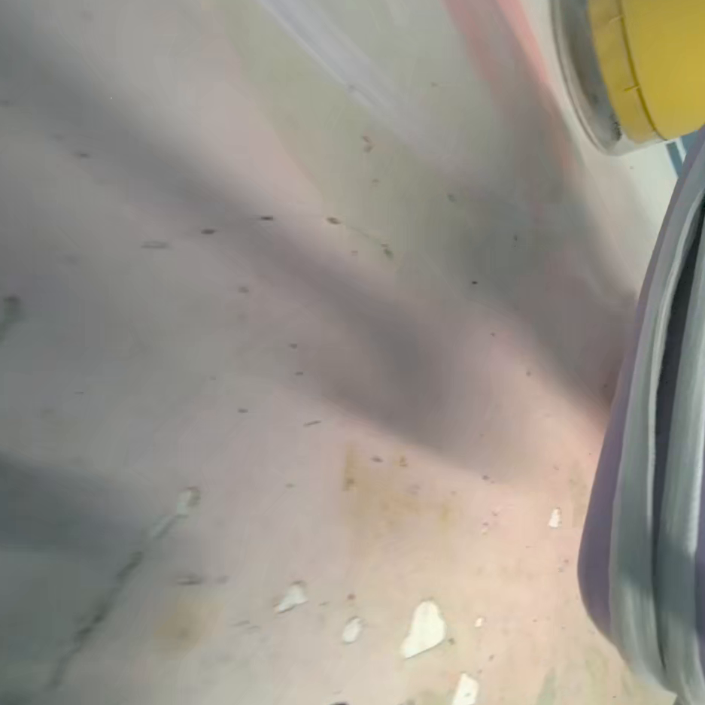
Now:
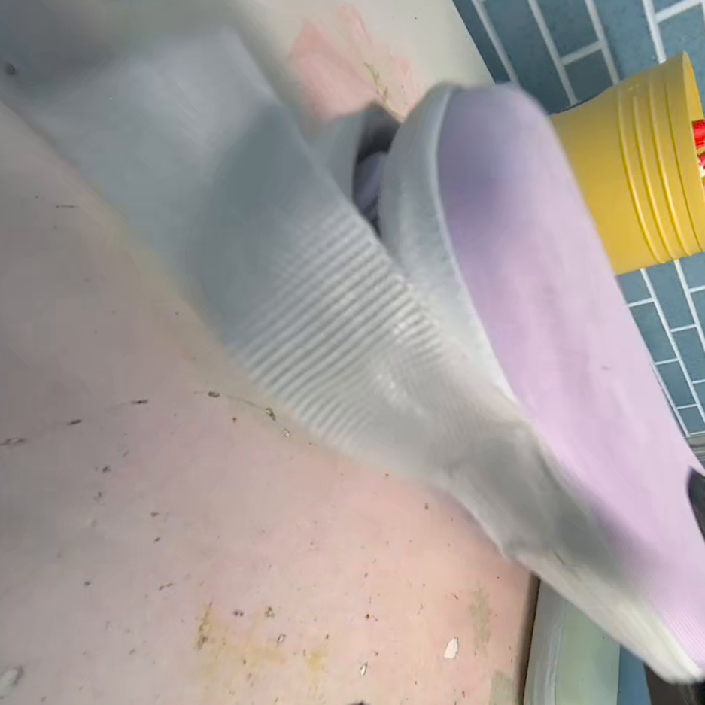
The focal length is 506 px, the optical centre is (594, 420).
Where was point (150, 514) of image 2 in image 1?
[290, 346]
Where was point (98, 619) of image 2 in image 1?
[257, 450]
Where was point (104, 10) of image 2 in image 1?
out of view
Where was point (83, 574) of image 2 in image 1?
[237, 401]
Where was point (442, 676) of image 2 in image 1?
[549, 540]
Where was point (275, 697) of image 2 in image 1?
[414, 546]
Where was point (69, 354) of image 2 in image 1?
[193, 153]
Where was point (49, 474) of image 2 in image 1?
[192, 288]
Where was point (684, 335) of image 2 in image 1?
out of view
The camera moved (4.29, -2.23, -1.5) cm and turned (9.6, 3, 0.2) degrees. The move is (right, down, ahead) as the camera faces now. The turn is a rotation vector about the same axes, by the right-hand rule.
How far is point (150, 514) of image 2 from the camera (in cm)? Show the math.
Same point in image 1: (290, 346)
Lens distortion: small, but non-square pixels can throw off triangulation
Depth ≈ 15.6 cm
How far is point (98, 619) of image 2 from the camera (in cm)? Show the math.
Same point in image 1: (257, 450)
Lens distortion: small, but non-square pixels can throw off triangulation
Depth ≈ 14.1 cm
